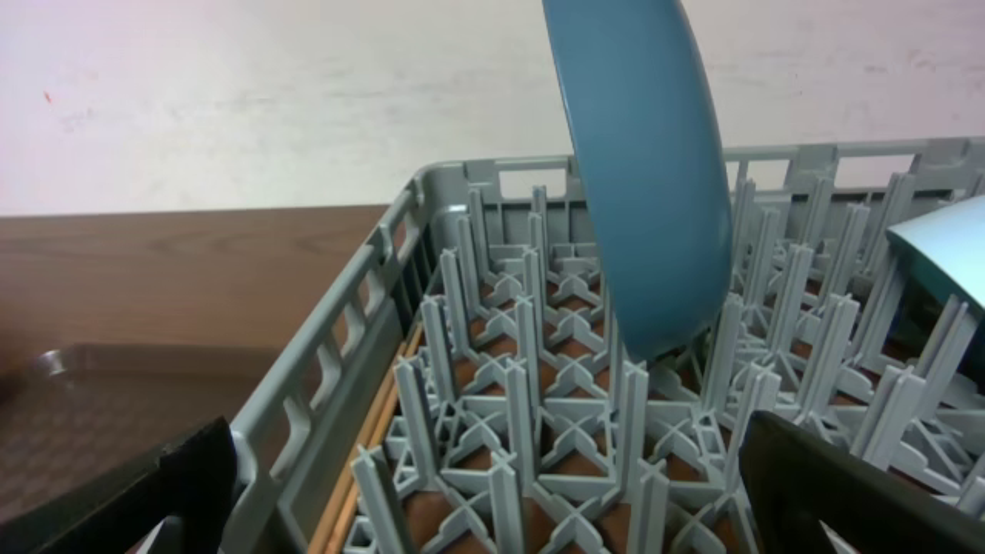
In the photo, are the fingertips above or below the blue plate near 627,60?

below

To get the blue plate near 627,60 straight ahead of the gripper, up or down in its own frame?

up

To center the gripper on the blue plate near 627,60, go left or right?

right

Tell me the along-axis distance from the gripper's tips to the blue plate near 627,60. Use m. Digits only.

0.108

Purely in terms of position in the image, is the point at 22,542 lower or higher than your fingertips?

lower

